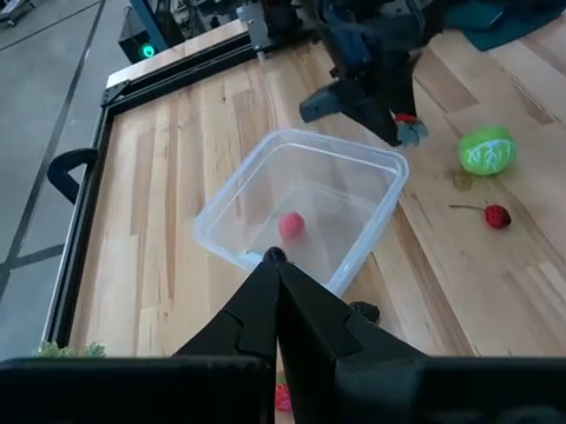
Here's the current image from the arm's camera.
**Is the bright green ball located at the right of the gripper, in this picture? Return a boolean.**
true

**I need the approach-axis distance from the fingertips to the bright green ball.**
26.3cm

